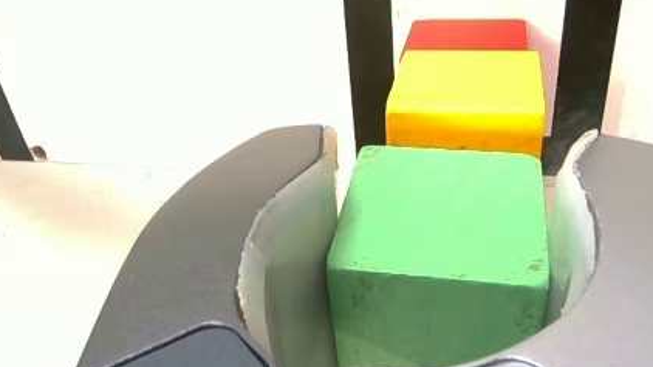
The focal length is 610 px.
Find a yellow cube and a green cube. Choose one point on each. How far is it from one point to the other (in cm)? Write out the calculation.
Yellow cube: at (477, 101), depth ≈ 15.6 cm
Green cube: at (438, 268), depth ≈ 10.4 cm
Gap across the image ≈ 4.1 cm
Depth gap = 15.6 - 10.4 = 5.2 cm
Total distance = √(gap across the image² + depth gap²) = √(4.1² + 5.2²) = 6.6 cm
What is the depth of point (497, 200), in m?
0.116
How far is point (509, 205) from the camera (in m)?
0.115
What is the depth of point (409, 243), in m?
0.109
